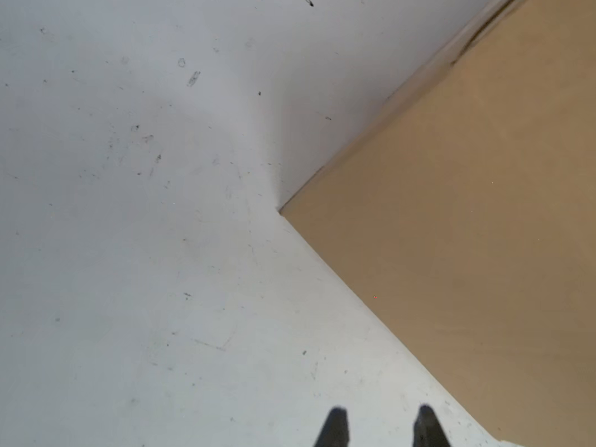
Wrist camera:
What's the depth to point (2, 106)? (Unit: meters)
About 0.216 m
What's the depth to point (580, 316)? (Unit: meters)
About 0.123 m
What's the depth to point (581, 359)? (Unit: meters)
About 0.137 m
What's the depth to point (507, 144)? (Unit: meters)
About 0.102 m
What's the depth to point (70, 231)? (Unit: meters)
About 0.214 m
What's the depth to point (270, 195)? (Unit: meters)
About 0.249 m
